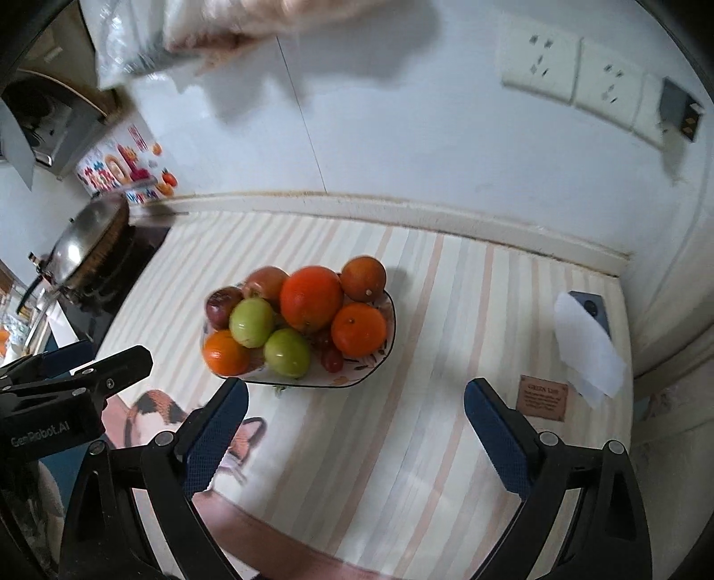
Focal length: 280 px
Looking at the spot at [462, 320] and the spot at [191, 214], what sits nearer the lens is the spot at [462, 320].
The spot at [509, 398] and the spot at [284, 245] are 41.5cm apart.
The range offset of the spot at [284, 245] beyond the spot at [477, 138] is 18.9cm.
Checking the spot at [323, 89] against the spot at [290, 121], the farther from the camera turns out to be the spot at [290, 121].
